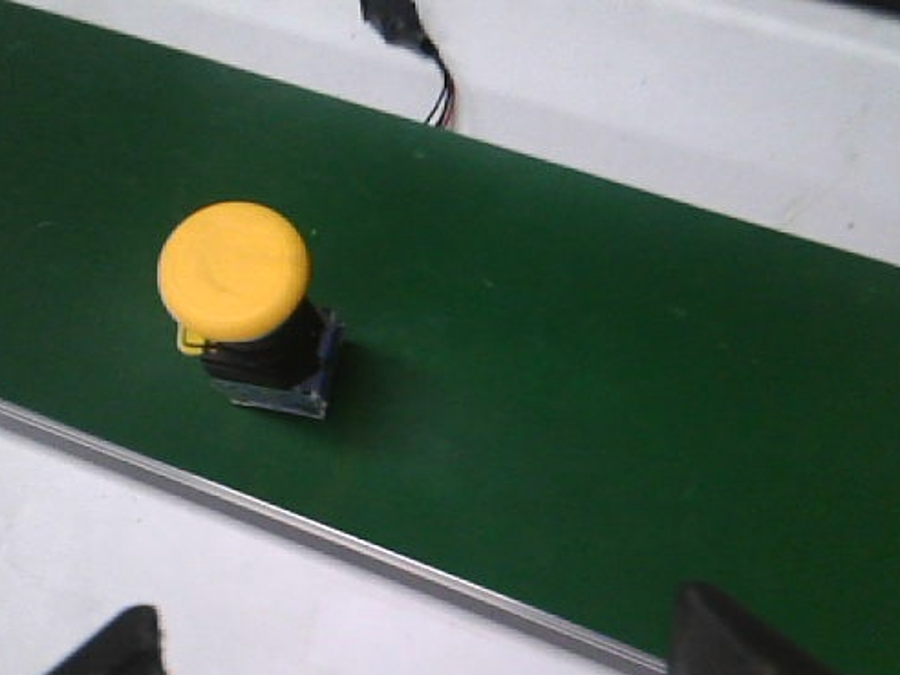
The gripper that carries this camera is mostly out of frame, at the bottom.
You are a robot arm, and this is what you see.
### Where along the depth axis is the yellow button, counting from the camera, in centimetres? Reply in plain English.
Somewhere near 21.7 centimetres.

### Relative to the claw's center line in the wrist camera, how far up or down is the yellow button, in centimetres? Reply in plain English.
Offset is 2.9 centimetres up.

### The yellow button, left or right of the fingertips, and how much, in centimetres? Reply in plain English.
Close to 4.6 centimetres left.

